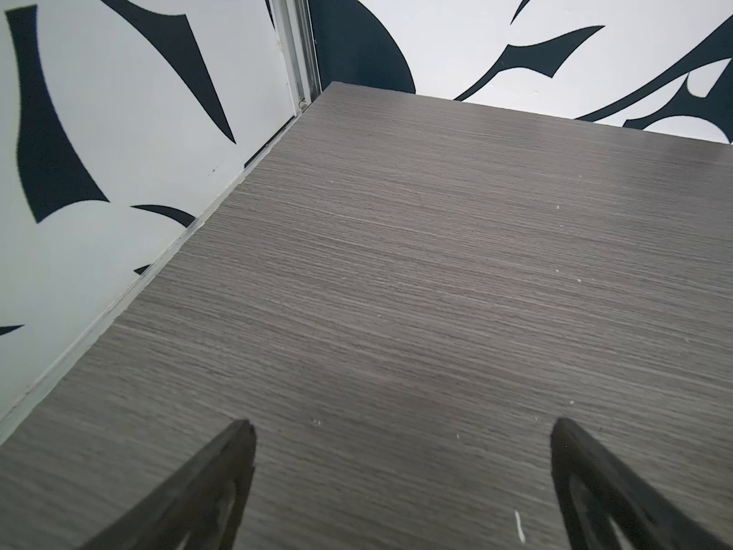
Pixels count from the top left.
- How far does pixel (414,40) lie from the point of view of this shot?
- 36.7 cm from the camera.
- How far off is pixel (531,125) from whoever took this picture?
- It's about 34.9 cm away.
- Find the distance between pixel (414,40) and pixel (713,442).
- Straight line: 42.8 cm.
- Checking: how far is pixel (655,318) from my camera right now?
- Roughly 18.3 cm.
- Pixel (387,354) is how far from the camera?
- I'd estimate 17.8 cm.
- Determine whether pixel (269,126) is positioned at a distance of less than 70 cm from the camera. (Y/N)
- Y
